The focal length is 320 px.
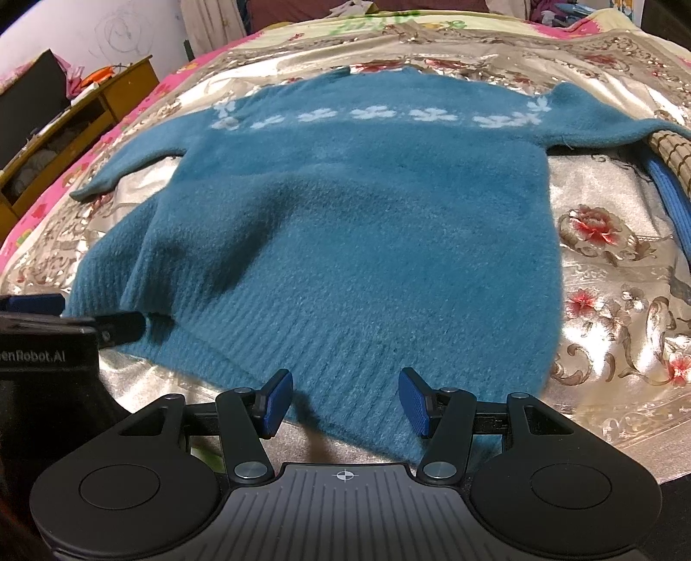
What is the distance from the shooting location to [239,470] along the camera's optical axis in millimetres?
57

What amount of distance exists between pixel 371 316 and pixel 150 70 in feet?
5.866

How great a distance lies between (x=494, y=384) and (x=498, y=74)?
0.522m

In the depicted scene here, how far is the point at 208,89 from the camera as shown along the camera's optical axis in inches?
21.71

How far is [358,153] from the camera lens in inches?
11.71

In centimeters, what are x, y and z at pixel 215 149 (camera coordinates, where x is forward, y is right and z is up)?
(35.6, -16.7, 19.1)

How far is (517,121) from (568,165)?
86 millimetres

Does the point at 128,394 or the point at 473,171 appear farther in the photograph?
the point at 473,171

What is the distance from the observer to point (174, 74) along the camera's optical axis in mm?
826

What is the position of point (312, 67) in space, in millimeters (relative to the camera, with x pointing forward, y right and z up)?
(530, -70, 470)

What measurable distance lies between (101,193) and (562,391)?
675 mm

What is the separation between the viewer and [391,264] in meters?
0.205

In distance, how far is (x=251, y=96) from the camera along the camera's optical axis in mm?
460

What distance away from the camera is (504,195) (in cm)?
23.5

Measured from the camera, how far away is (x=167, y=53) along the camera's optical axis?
61.99 inches

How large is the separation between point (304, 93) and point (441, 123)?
245 mm

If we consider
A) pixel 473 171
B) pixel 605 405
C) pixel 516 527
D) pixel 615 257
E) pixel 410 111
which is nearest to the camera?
pixel 516 527

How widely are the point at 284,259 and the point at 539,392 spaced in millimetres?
182

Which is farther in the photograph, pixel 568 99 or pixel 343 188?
pixel 568 99

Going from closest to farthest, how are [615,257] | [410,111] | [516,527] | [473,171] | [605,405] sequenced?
1. [516,527]
2. [605,405]
3. [615,257]
4. [473,171]
5. [410,111]

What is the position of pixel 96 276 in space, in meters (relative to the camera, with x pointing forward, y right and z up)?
(0.221, -0.219, 0.020)

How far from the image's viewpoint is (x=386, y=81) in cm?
40.7

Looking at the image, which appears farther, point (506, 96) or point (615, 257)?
point (506, 96)
